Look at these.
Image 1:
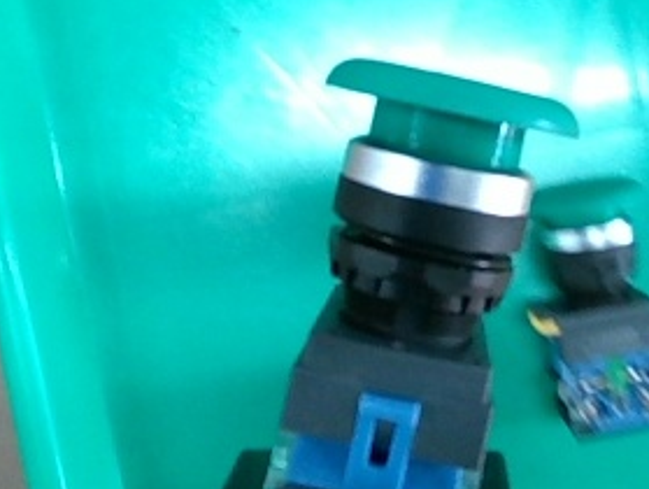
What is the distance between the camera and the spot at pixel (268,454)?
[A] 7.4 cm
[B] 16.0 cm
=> B
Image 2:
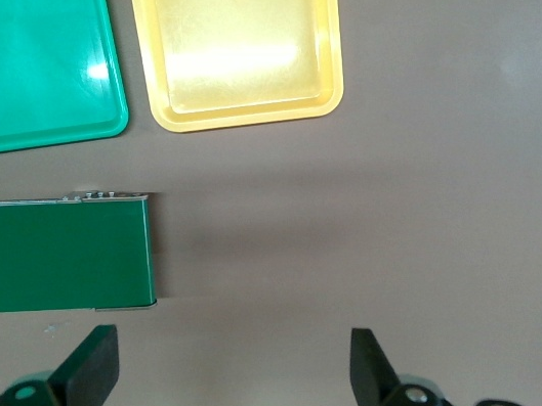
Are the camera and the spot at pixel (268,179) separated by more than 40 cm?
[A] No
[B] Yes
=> B
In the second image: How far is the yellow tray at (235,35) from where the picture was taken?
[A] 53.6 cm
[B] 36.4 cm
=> A
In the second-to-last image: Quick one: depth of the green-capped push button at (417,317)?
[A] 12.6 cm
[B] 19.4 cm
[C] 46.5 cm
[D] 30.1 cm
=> A
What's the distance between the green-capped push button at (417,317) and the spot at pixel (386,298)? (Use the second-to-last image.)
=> 0.5 cm
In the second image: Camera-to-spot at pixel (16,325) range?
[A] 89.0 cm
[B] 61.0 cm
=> B
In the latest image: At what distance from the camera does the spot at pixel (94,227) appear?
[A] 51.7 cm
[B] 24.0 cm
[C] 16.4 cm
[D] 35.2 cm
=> A
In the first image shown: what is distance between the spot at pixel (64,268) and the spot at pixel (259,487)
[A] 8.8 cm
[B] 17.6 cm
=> B
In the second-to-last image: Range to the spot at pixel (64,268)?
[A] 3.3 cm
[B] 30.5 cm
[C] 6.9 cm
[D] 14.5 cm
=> B
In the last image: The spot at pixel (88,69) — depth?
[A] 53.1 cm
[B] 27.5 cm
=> A
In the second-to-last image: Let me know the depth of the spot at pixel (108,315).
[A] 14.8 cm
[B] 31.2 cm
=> B
